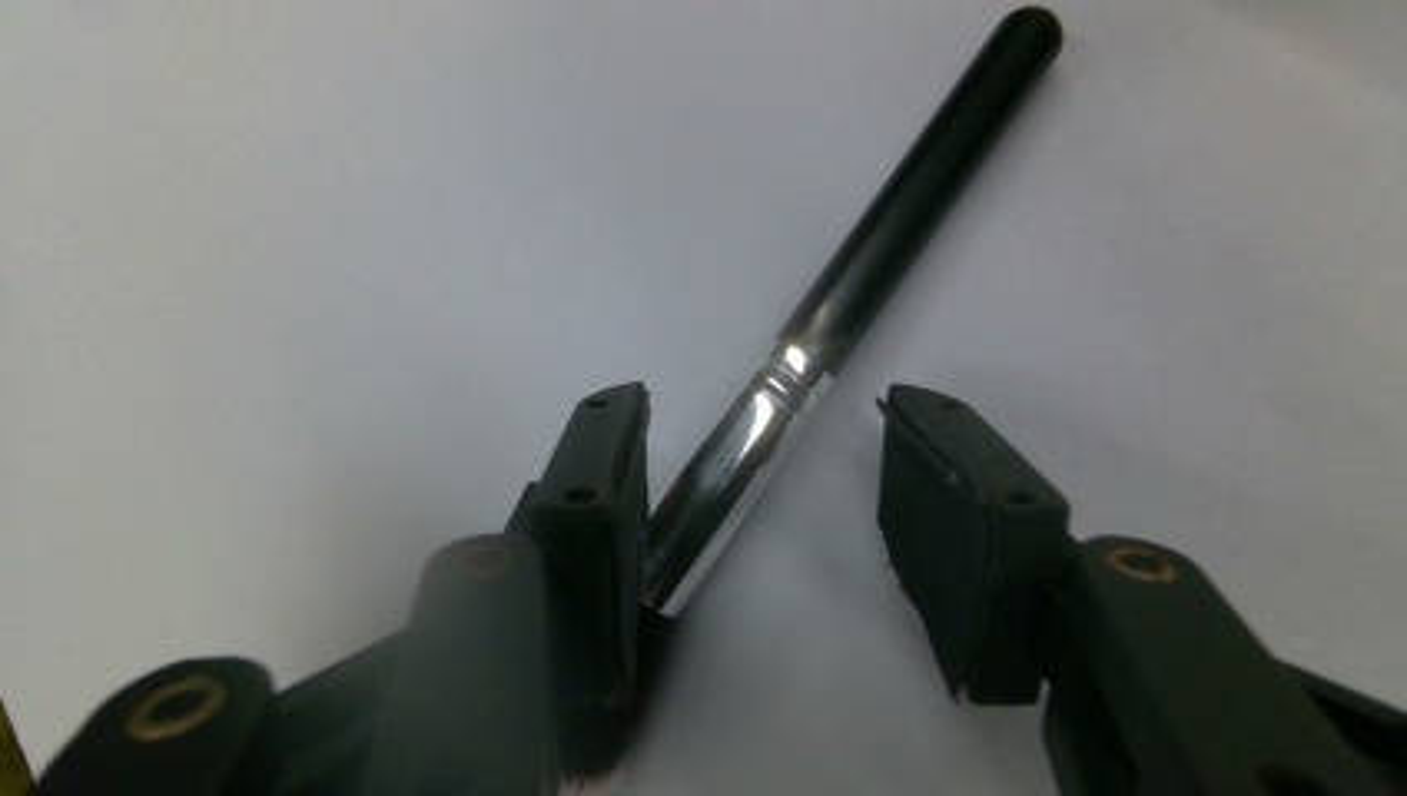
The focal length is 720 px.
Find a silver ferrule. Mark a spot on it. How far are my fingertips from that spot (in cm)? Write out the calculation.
Where the fingertips would meet: at (759, 437), depth ≈ 11.2 cm
Silver ferrule: at (741, 482), depth ≈ 11.4 cm
Ahead = object depth − fingertip depth = 11.4 − 11.2 = 0.2 cm
Right of the fingertips ≈ -0.3 cm
Down from the fingertips ≈ 0.7 cm
Distance = √(ahead² + right² + down²) = √(0.2² + (-0.3)² + 0.7²) = 0.8 cm
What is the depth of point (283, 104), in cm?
16.3
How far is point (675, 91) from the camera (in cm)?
14.2
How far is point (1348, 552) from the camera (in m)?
0.10
